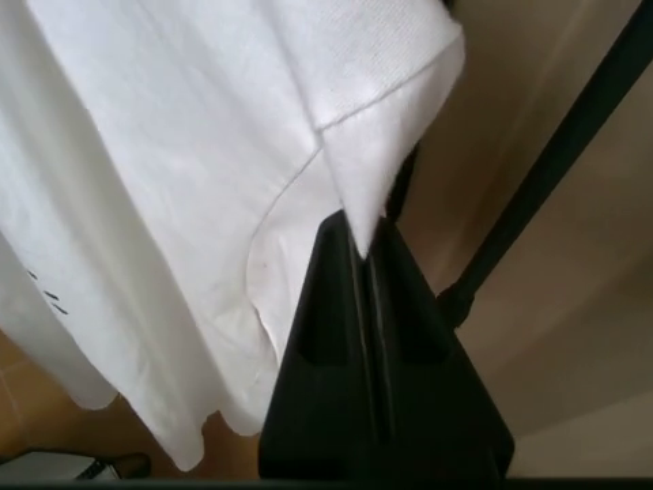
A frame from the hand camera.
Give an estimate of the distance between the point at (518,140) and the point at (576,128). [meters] ~0.331 meters.
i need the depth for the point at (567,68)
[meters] ~0.444 meters.
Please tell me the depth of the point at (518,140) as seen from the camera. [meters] ~0.543 meters.
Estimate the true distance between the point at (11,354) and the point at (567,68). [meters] ~1.247 meters.
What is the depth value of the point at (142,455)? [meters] ~0.865 meters.
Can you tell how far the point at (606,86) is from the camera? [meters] ~0.215 meters.
